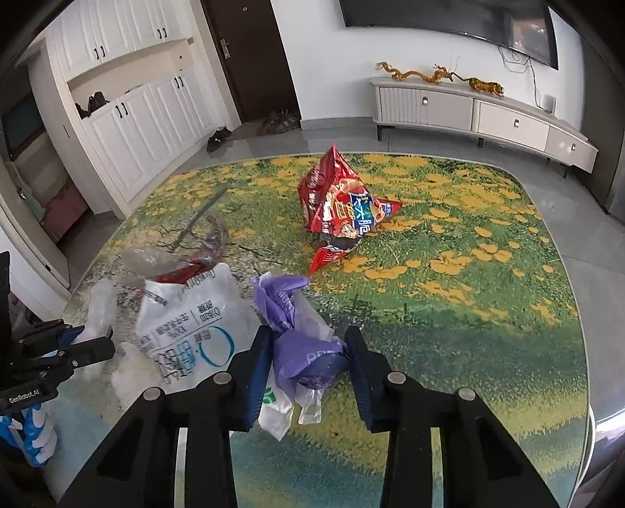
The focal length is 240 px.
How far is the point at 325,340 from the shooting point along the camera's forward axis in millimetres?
103

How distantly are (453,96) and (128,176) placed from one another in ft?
7.539

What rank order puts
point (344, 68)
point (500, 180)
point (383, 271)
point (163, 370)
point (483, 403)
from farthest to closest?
point (344, 68) > point (500, 180) > point (383, 271) > point (163, 370) > point (483, 403)

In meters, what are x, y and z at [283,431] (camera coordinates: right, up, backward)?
(-0.013, -0.081, -0.102)

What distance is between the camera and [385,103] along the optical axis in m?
1.103

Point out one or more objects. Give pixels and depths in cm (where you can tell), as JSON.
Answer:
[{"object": "dark door", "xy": [250, 55]}, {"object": "purple plastic wrapper", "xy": [301, 344], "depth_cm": 10.1}, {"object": "TV cabinet", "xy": [488, 110]}, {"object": "red snack bag", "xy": [340, 203], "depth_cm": 16.0}, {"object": "white printed bag", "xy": [191, 328], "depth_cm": 12.9}]

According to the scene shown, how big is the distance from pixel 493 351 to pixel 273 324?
12.6cm

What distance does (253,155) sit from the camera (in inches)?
60.29

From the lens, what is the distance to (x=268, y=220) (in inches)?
8.73

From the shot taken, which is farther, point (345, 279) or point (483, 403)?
point (345, 279)

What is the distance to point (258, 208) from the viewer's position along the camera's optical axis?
0.240 m

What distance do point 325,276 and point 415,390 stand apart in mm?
108

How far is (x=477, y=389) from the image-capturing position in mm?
95

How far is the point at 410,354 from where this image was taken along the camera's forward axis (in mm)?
119

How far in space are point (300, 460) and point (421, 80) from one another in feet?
5.573

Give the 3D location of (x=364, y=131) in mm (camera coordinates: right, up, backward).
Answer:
(390, 982, -1446)

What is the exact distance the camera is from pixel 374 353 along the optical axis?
91 mm

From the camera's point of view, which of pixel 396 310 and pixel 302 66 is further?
pixel 302 66
